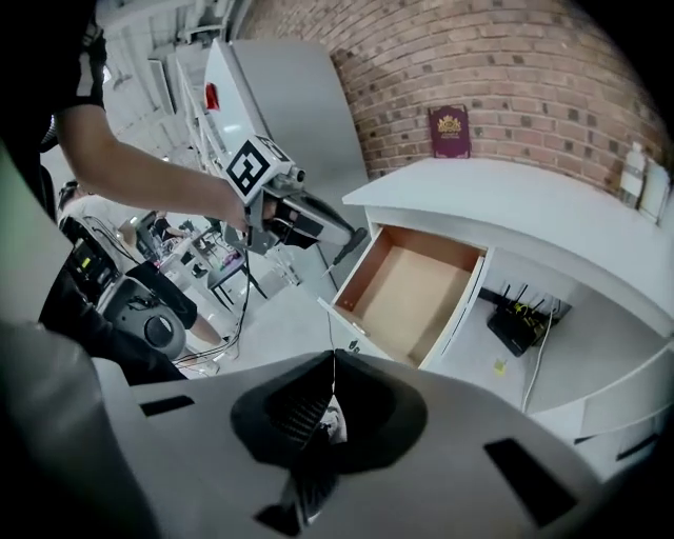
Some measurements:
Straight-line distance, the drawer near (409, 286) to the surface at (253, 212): 0.423 metres.
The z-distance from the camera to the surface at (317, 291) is 1.135 metres.
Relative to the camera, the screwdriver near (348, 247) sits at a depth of 0.218 metres.
